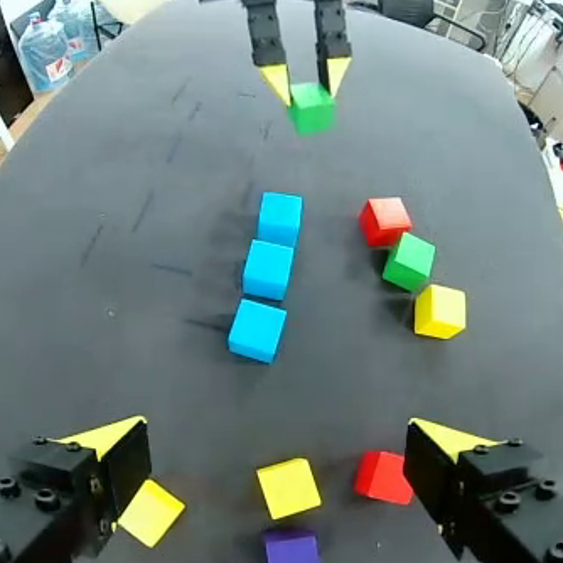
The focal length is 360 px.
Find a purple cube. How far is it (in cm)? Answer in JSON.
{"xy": [290, 548], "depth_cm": 16.9}
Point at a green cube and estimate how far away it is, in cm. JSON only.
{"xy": [407, 270], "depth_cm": 25.5}
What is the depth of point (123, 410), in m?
0.221
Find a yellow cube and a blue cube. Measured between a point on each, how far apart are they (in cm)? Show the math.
Yellow cube: at (287, 484), depth ≈ 18.6 cm
Blue cube: at (257, 324), depth ≈ 22.5 cm
Gap across the image ≈ 9.4 cm
Depth gap = 22.5 − 18.6 = 3.9 cm
Straight-line distance = √(gap across the image² + depth gap²) = √(9.4² + 3.9²) = 10.2 cm
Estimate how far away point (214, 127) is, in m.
0.336
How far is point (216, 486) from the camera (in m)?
0.207
